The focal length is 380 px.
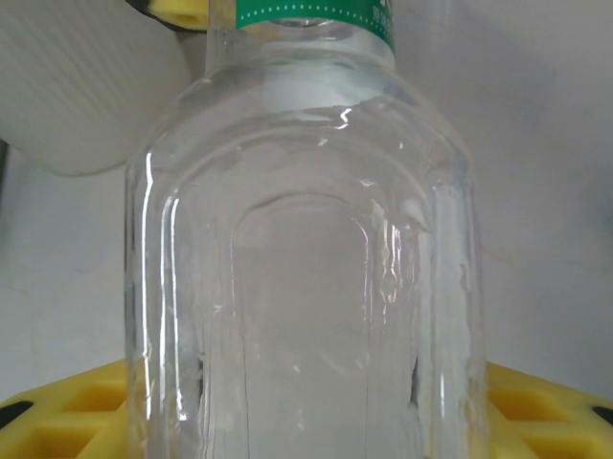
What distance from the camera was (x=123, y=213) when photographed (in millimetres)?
374

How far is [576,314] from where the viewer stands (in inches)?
9.57

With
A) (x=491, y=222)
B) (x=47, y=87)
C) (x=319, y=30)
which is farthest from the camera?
(x=47, y=87)

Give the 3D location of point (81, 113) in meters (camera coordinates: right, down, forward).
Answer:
(-0.217, -0.114, 0.364)

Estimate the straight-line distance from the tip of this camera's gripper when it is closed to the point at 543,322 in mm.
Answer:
218

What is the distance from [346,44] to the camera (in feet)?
0.34

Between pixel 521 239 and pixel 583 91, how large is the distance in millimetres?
172

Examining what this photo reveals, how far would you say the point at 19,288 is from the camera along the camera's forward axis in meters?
0.35

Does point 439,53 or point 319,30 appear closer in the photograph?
point 319,30

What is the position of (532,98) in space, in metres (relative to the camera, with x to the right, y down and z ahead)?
(0.211, -0.122, 0.346)

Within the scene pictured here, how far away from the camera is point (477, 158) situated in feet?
1.06

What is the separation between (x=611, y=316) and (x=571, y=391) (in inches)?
8.99

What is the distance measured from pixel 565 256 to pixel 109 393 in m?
0.29

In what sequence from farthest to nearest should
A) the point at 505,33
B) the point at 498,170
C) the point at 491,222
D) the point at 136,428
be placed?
the point at 505,33, the point at 498,170, the point at 491,222, the point at 136,428

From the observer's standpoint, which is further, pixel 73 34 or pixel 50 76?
pixel 50 76

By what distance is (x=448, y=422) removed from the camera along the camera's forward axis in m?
0.07

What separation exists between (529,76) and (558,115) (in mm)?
56

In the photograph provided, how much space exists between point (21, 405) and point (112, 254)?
1.032ft

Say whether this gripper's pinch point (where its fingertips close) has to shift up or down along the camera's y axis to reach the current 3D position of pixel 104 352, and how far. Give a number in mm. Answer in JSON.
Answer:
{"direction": "down", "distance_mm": 65}

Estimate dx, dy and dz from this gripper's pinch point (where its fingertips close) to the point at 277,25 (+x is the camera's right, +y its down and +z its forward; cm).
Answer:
(-0.9, -8.8, 0.6)

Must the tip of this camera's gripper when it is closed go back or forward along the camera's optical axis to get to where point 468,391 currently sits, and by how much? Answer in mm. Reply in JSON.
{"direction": "back", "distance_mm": 25}

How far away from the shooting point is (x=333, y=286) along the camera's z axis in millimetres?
97

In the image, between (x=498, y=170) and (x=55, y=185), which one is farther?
(x=55, y=185)

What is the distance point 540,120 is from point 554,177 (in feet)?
0.21

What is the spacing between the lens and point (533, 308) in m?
0.25

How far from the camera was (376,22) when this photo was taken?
0.11 metres

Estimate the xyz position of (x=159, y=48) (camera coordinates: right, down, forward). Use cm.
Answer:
(-14.7, -18.4, 37.8)
